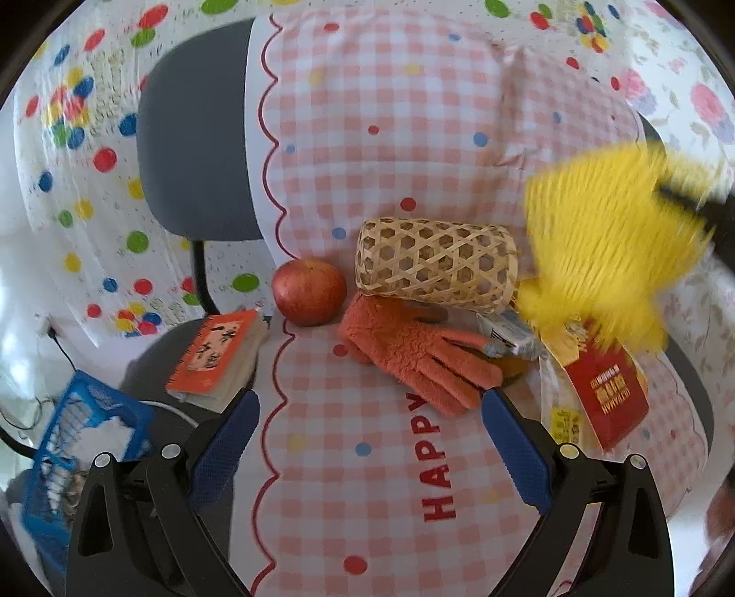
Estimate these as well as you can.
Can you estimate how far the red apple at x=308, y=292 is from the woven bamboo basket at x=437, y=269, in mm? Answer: Approximately 126 mm.
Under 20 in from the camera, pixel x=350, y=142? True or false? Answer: True.
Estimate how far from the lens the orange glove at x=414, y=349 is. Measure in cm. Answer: Approximately 23.7 cm.
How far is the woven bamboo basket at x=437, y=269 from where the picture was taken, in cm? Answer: Approximately 22.2 cm.
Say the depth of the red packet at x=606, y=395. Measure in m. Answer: Approximately 0.168 m.
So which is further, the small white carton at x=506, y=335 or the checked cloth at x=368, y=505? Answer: The small white carton.
